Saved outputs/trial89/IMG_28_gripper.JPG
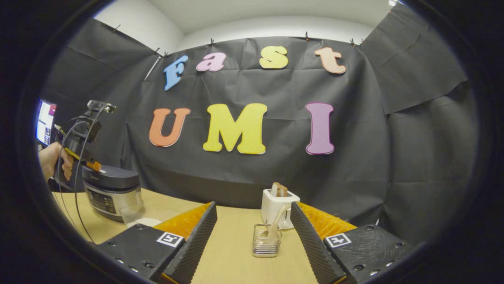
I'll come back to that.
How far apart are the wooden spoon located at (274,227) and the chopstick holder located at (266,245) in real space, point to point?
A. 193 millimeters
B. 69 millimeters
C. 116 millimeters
B. 69 millimeters

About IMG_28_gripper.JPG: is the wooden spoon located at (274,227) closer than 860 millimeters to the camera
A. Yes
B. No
A. Yes

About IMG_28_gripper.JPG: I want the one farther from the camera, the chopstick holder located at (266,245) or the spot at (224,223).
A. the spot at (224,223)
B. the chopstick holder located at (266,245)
A. the spot at (224,223)

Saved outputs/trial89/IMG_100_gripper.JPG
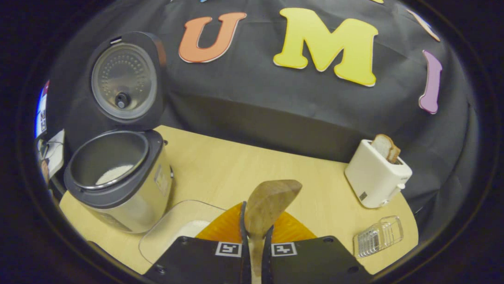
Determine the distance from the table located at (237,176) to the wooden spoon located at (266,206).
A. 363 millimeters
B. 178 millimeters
A. 363 millimeters

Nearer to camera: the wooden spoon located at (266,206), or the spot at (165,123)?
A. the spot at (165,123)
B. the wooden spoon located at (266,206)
B. the wooden spoon located at (266,206)

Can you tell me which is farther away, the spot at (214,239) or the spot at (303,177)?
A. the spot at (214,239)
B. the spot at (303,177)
B. the spot at (303,177)

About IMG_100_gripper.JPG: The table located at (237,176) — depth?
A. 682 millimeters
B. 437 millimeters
B. 437 millimeters

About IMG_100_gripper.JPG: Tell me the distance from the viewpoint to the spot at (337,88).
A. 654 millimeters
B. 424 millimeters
B. 424 millimeters

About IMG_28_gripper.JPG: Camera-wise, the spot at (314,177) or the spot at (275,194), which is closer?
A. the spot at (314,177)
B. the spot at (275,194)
B. the spot at (275,194)

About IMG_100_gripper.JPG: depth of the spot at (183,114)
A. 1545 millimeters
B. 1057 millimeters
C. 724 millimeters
C. 724 millimeters

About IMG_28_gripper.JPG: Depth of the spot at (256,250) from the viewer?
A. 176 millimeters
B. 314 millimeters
B. 314 millimeters

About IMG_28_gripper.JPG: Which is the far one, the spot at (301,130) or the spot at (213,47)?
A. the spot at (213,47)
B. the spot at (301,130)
A. the spot at (213,47)

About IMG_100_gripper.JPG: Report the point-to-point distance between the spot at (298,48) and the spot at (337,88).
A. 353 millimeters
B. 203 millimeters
B. 203 millimeters

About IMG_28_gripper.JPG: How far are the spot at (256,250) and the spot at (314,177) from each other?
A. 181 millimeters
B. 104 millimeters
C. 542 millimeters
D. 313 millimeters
C. 542 millimeters

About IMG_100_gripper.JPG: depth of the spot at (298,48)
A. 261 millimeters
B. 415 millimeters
B. 415 millimeters

